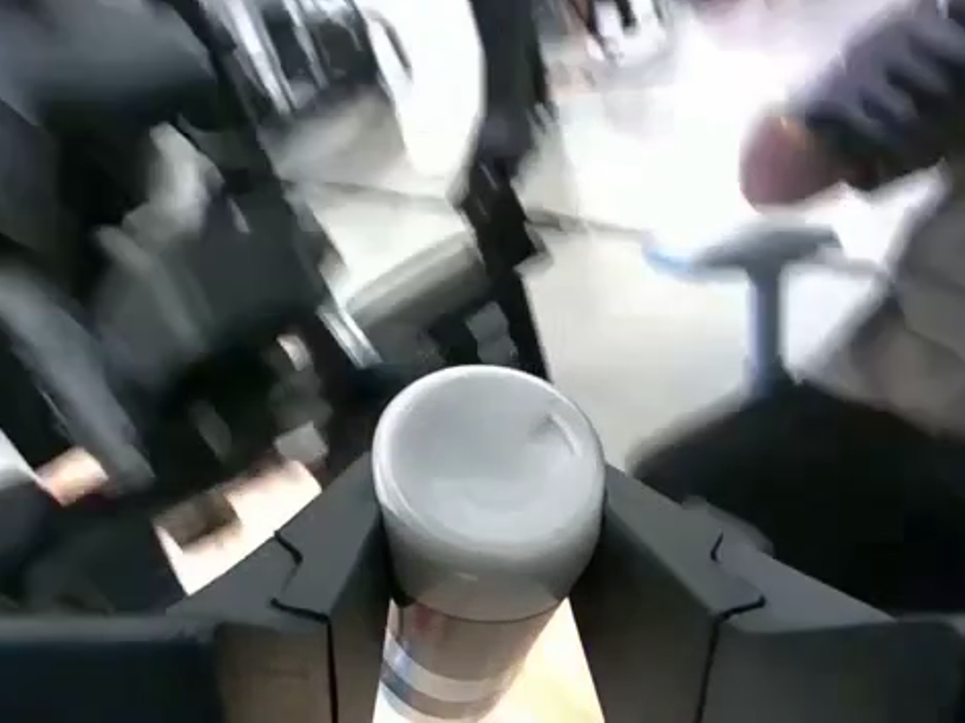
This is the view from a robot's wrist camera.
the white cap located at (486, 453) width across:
1.1 inches.
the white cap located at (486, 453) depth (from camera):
3.4 inches.
